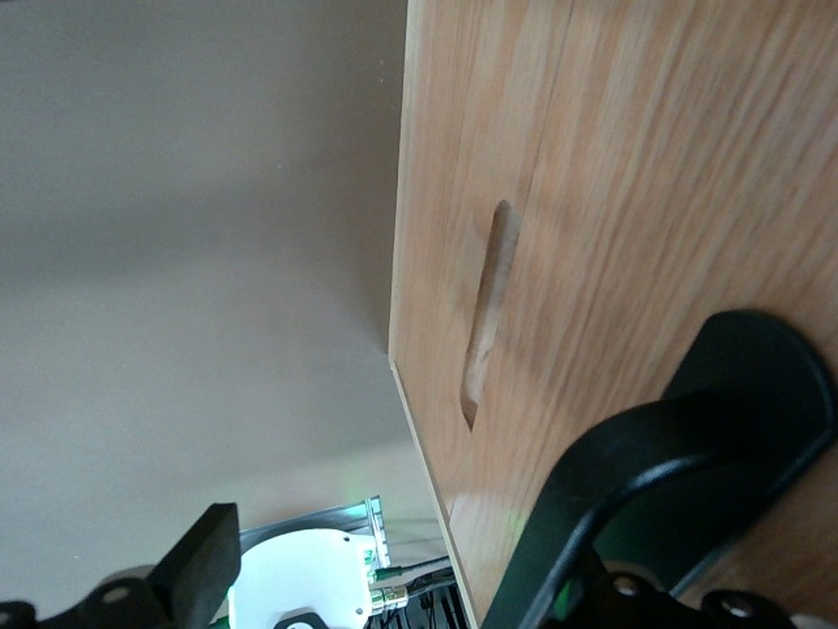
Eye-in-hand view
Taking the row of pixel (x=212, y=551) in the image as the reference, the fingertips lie above it.
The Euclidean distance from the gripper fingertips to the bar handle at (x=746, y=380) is 10.7 centimetres.
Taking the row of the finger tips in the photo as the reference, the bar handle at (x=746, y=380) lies above it.
